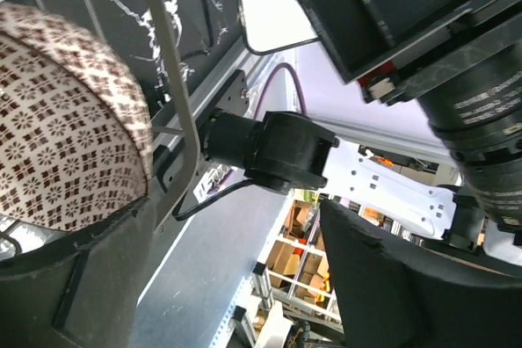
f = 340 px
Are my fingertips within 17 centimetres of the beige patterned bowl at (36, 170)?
yes
